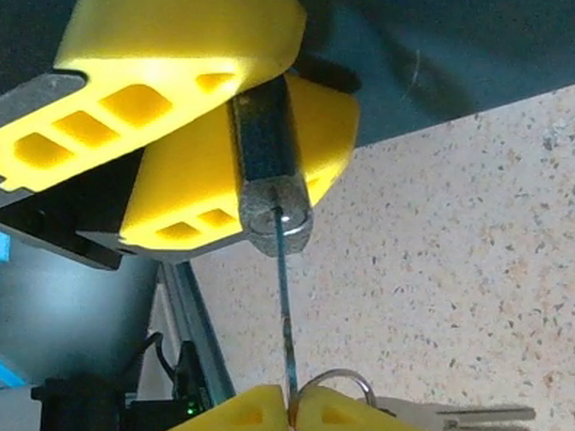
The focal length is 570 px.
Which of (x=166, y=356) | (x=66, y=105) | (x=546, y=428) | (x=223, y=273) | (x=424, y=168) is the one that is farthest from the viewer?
(x=166, y=356)

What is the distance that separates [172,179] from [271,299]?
0.945ft

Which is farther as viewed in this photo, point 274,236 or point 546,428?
point 546,428

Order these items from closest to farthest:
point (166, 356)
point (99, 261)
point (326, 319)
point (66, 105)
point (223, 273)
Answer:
point (66, 105) < point (99, 261) < point (326, 319) < point (223, 273) < point (166, 356)

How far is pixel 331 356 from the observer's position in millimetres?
320

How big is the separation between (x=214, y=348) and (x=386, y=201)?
32.5cm

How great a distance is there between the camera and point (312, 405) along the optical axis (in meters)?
0.082

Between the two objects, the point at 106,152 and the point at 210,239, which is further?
the point at 210,239

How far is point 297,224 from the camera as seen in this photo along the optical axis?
10.4 cm

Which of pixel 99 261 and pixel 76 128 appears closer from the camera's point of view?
pixel 76 128

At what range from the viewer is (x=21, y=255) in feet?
2.409

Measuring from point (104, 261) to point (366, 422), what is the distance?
0.105 m

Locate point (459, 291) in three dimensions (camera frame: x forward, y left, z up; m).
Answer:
(0.226, -0.068, -0.030)

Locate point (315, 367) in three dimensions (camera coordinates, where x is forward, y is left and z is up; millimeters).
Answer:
(336, -16, -89)

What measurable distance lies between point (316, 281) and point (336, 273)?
0.026 meters

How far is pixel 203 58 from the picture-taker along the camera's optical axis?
0.302ft

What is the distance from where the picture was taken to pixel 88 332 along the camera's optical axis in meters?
0.816

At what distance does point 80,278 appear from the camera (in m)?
0.777

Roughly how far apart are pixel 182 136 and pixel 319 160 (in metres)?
0.032

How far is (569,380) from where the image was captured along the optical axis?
0.576ft

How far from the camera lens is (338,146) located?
0.122 m

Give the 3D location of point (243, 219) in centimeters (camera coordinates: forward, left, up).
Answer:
(10.3, 0.8, -0.1)

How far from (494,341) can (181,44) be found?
0.540ft
